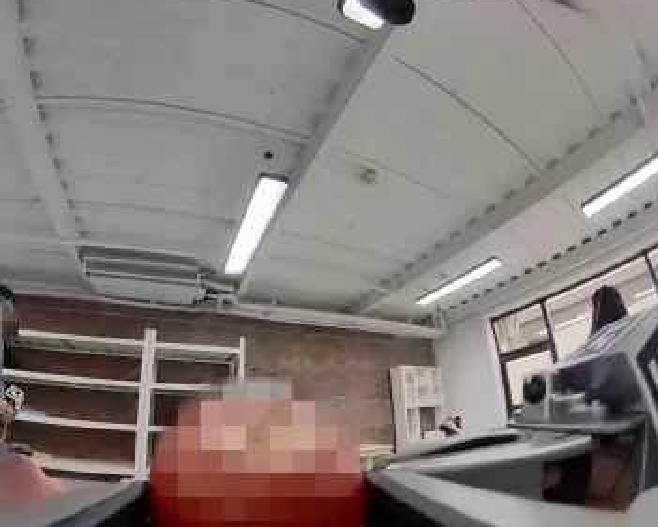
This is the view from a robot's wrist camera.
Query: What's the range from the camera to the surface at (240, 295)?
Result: Around 3.24 m.
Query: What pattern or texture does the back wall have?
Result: Brownish-red brick
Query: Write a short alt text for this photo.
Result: A low view from a gripper looking up at a room with a white ceiling, bright lights and a pixelated red object in front.
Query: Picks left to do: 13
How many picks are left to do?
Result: 13 picks
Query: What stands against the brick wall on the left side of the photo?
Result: White shelving
